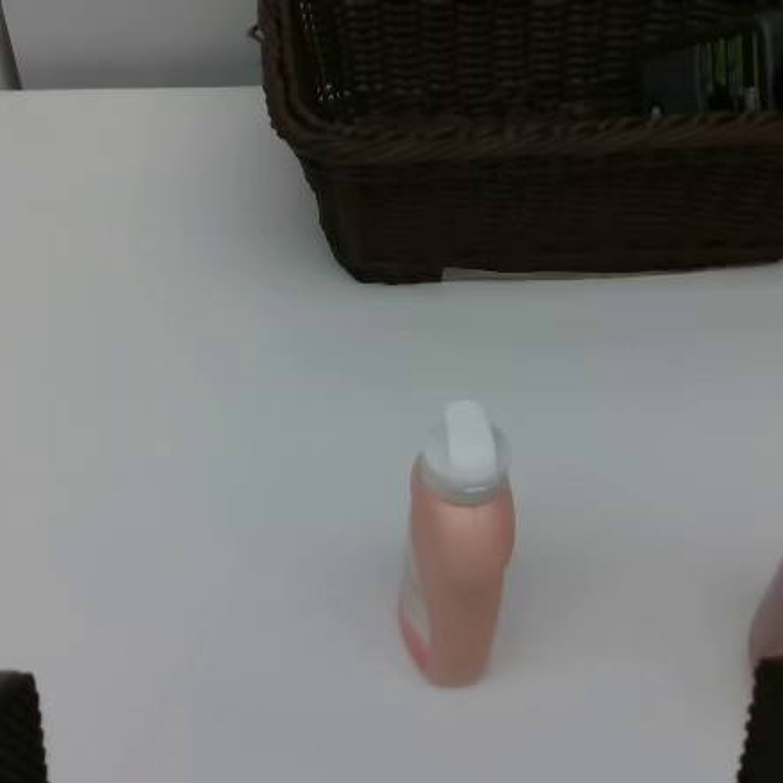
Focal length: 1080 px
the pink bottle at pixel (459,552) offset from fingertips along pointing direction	20 cm
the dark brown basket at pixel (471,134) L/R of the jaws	right
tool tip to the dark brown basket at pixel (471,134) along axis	36 cm
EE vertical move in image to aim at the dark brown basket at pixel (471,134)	up
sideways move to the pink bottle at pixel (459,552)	right by 3 cm
